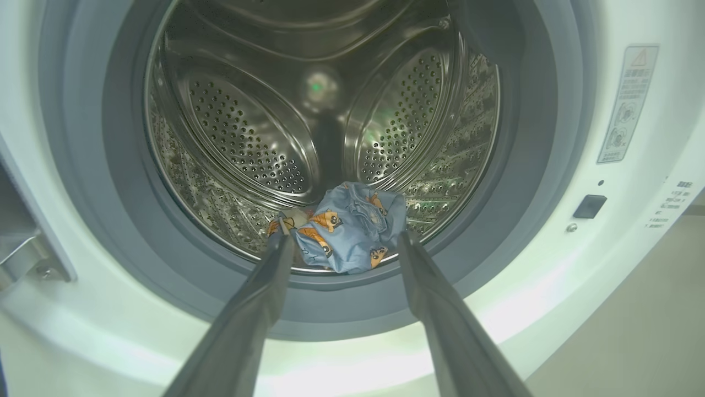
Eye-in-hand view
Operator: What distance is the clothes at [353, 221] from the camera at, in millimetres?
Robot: 333 mm
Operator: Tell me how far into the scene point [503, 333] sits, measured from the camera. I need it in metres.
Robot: 0.282 m
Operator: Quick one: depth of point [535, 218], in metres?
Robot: 0.209 m
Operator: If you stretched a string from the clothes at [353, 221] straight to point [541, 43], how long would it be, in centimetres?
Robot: 24.1 cm
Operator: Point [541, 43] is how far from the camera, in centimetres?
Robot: 14.3 cm
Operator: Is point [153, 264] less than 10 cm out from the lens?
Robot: no
